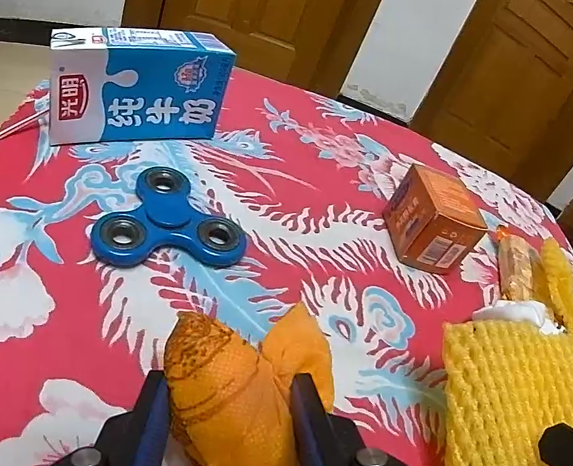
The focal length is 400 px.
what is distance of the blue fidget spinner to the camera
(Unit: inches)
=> 7.0 inches
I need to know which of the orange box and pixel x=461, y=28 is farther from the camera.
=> Pixel x=461, y=28
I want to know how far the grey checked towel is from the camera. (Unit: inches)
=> Can't see any grey checked towel
